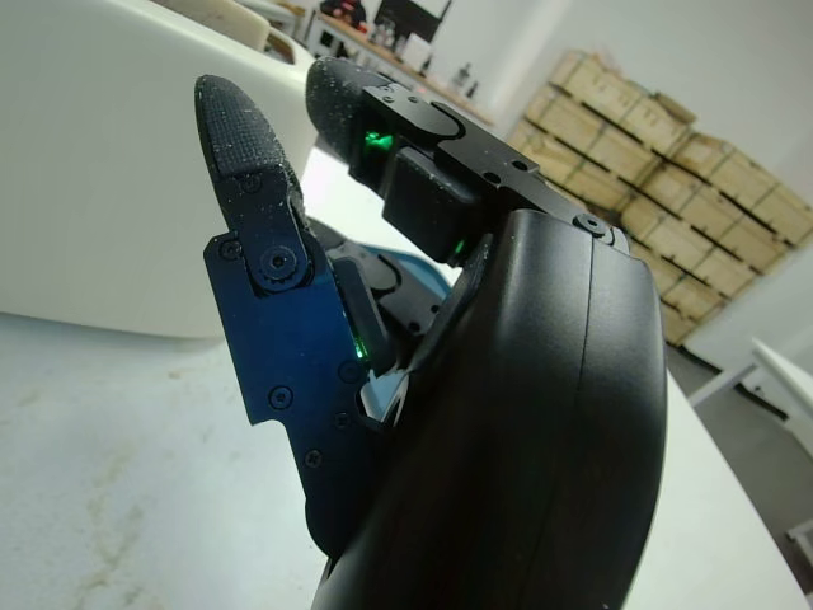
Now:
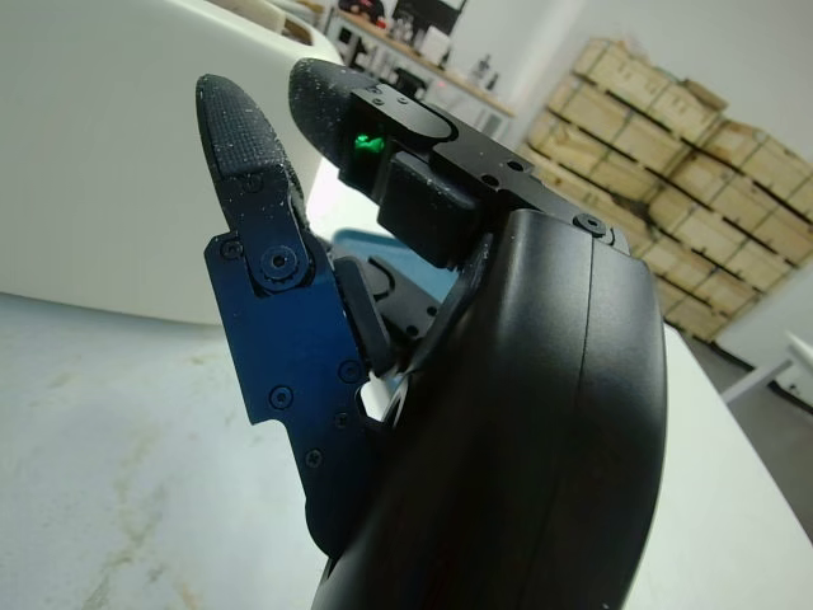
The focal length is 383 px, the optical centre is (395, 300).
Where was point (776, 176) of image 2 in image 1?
[742, 187]
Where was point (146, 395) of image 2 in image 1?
[120, 412]
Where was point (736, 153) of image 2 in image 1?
[704, 164]
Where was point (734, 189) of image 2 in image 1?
[702, 199]
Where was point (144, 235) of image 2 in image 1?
[119, 249]
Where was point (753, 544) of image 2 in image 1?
[720, 546]
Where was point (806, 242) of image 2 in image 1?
[769, 249]
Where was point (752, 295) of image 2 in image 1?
[719, 300]
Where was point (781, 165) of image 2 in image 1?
[747, 177]
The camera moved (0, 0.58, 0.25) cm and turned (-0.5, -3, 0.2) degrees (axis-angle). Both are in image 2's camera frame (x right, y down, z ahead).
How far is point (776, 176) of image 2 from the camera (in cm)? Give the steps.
Match in image 1: (742, 187)
Lens distortion: too large to triangulate
Depth by eye ≈ 229.7 cm
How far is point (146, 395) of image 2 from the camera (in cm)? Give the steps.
Match in image 1: (120, 412)
Lens distortion: small
Corrected for the turn = (120, 412) rotated by (0.5, 3, -0.2) degrees = (150, 405)
Parallax in y = 405 - 395 = 10 px
Pixels from centre = 405 - 300 = 105 px
Depth = (focal length × move down - pixels from centre × move ahead) / parallax = (383 × 0.58 - 105 × 0.25) / 10 = (222.14 - 26.25) / 10 = 195.89 / 10 = 19.6 cm
